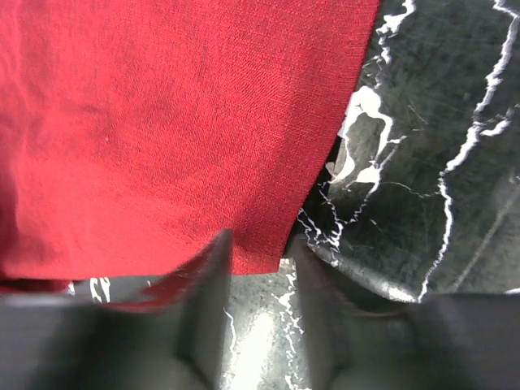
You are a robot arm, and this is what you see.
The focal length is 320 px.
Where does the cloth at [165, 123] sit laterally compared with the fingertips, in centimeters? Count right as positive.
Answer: -5.0
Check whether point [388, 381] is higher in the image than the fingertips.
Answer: no
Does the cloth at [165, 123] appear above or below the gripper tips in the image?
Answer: above
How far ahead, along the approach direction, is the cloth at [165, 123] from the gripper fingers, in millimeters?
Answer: 58
